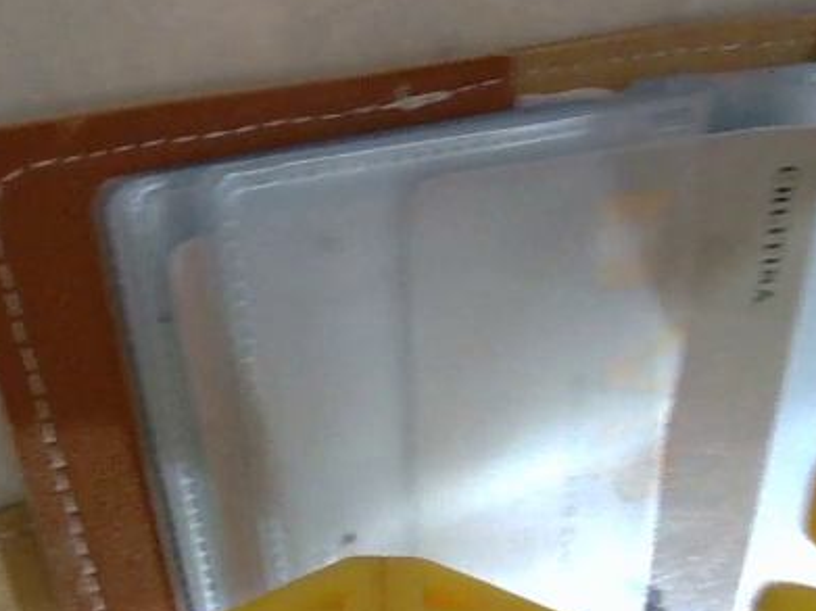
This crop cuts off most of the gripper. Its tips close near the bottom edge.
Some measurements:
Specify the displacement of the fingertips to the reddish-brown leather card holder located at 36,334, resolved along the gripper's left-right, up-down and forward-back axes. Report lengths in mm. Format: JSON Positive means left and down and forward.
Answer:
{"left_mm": 34, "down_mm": -33, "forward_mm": 3}
